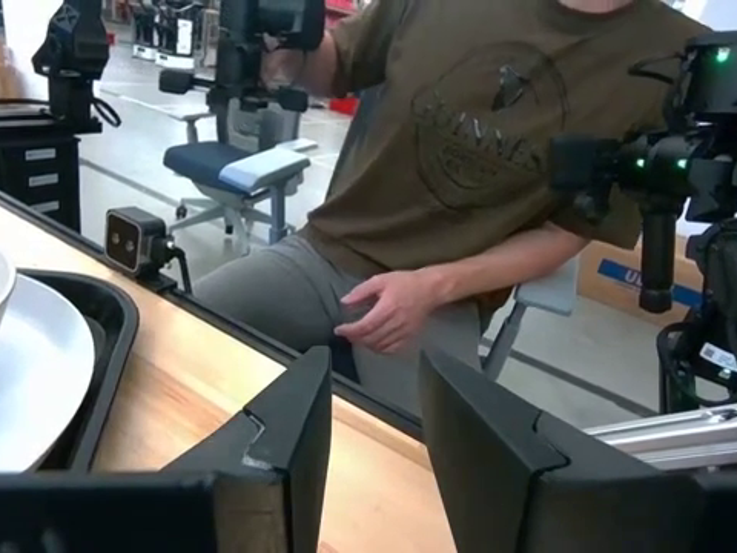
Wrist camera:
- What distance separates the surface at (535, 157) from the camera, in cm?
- Its depth is about 56 centimeters.
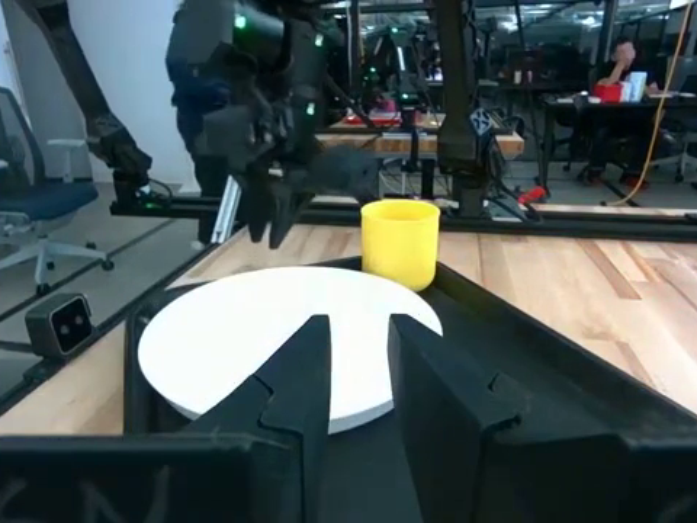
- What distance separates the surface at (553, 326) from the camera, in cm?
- Its depth is about 48 centimeters.
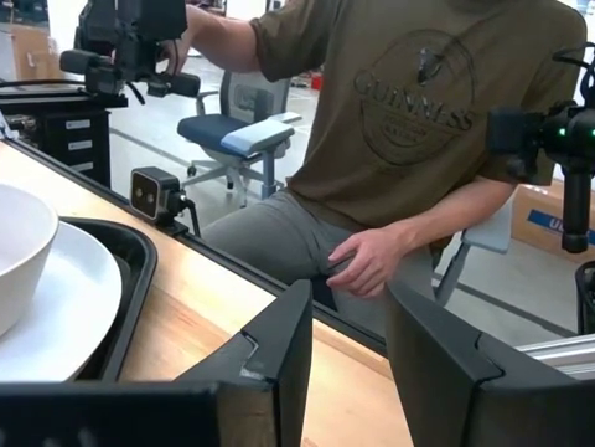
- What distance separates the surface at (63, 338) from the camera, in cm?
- Its depth is about 26 centimeters.
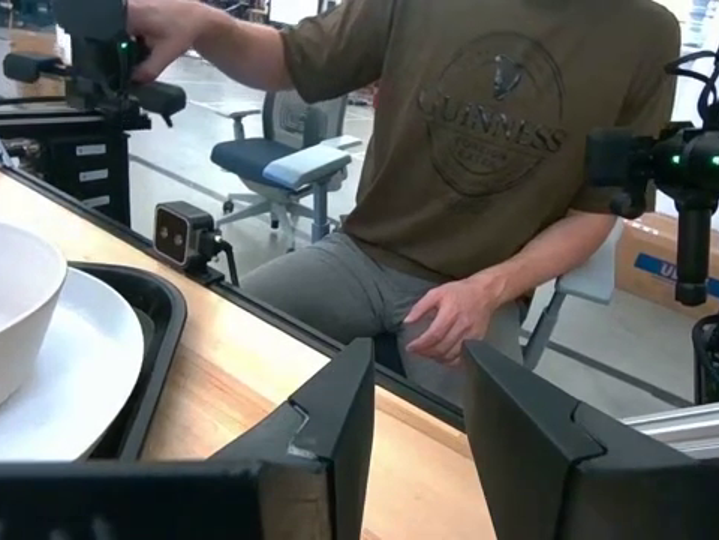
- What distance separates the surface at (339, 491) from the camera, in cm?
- Its depth is about 6 centimeters.
